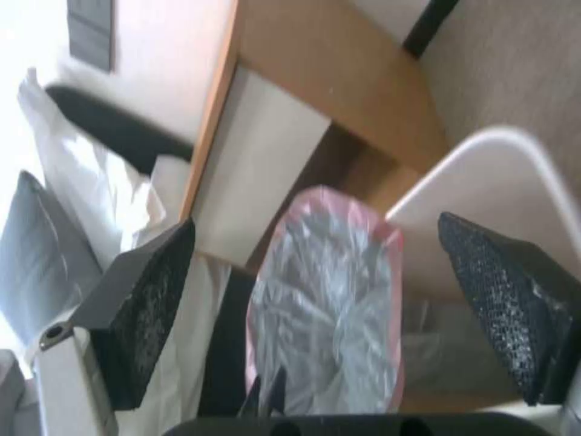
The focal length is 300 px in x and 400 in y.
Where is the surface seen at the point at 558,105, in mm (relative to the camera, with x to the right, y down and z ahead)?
(399, -125, 435)

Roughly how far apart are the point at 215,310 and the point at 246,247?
5.95 inches

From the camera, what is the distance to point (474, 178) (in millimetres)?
233

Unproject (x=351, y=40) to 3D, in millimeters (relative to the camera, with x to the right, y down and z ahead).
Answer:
(119, -261, 578)

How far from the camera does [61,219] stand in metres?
0.717

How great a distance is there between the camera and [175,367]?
0.573 metres

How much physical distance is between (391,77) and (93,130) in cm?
78.0

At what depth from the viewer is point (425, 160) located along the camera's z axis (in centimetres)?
51.7

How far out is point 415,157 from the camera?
0.505m

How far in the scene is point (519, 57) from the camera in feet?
1.643

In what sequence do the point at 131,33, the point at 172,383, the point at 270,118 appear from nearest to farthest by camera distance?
1. the point at 270,118
2. the point at 172,383
3. the point at 131,33

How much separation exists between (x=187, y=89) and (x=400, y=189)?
22.64 inches

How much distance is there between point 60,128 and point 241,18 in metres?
0.617

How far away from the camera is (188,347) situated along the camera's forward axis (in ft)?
2.041

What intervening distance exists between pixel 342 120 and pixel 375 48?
264mm

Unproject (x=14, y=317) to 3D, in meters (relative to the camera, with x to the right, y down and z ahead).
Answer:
(-0.642, 0.176, 0.674)

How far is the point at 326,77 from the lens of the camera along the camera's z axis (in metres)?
0.468

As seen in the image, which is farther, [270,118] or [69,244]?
[69,244]

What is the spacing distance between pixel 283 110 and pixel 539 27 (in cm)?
44.2

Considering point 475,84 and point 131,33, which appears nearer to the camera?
point 475,84

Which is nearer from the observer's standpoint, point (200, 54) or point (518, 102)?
point (518, 102)

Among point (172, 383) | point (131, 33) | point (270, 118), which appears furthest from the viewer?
point (131, 33)

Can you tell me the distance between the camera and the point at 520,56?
50.1 centimetres
